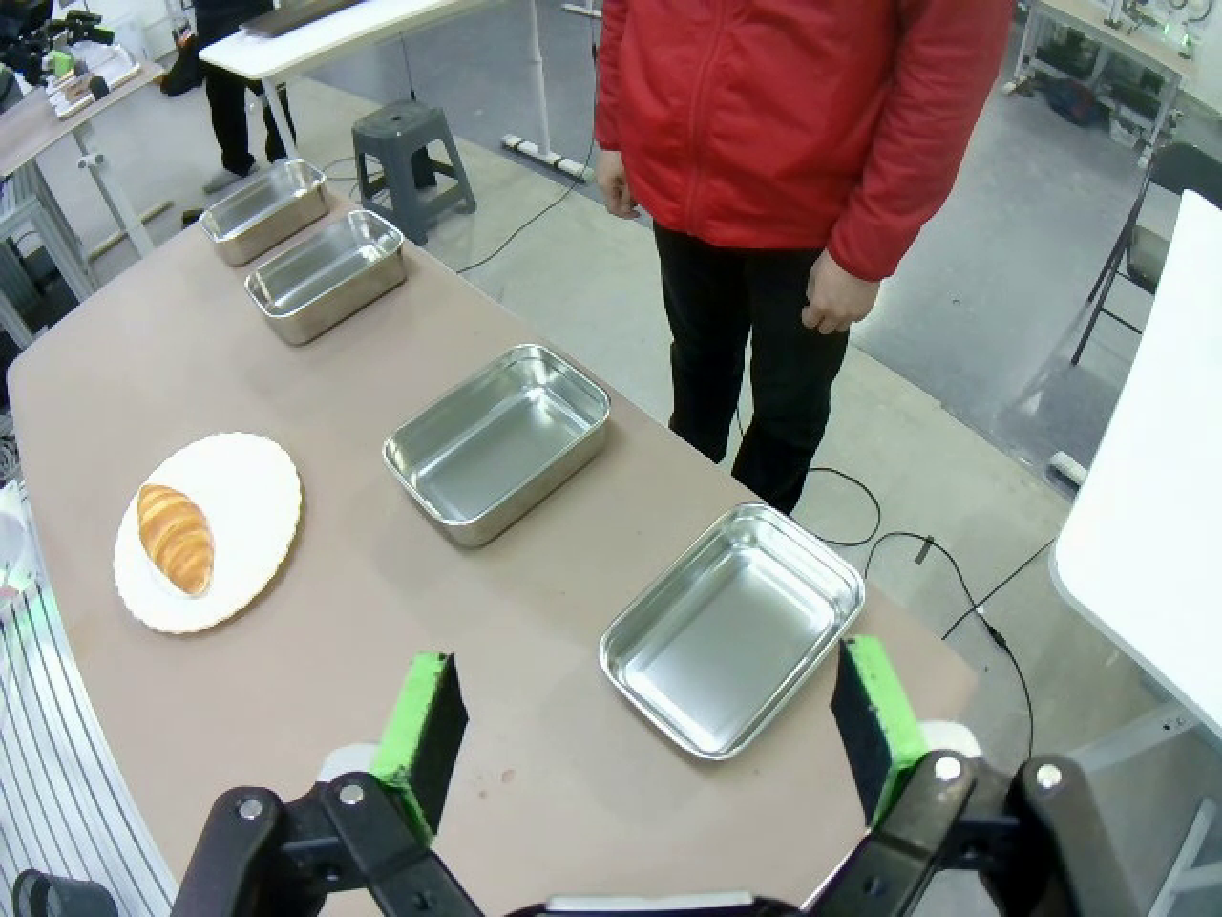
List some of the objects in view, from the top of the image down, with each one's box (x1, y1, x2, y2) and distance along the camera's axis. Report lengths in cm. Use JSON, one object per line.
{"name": "white table", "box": [200, 0, 588, 180], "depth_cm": 138.0}
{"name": "gray plastic stool", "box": [353, 101, 477, 245], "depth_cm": 198.1}
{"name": "rectangular metal tray", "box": [199, 159, 328, 266], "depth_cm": 91.1}
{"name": "white table", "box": [1050, 193, 1222, 913], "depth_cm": 54.3}
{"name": "rectangular metal tray", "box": [244, 210, 405, 344], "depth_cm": 80.4}
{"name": "white table", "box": [10, 227, 974, 915], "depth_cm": 46.2}
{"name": "rectangular metal tray", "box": [384, 344, 609, 546], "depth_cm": 63.8}
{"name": "white plate", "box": [115, 434, 302, 634], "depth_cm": 61.8}
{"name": "croissant", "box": [137, 483, 214, 596], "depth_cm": 55.1}
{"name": "rectangular metal tray", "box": [600, 504, 865, 760], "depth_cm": 51.8}

